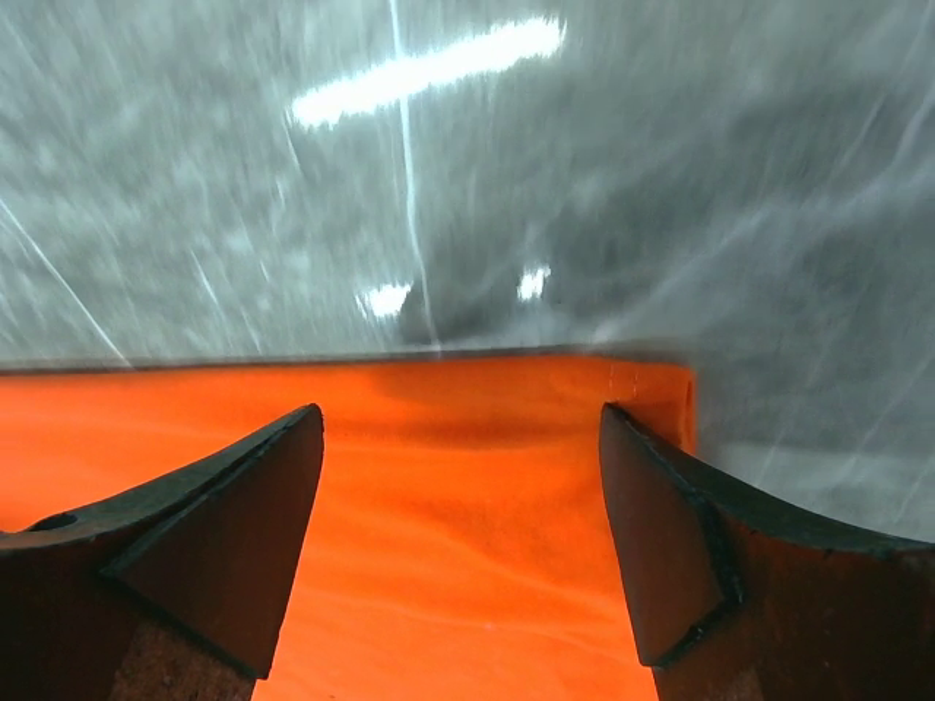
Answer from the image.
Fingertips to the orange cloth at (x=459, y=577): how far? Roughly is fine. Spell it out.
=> nine centimetres
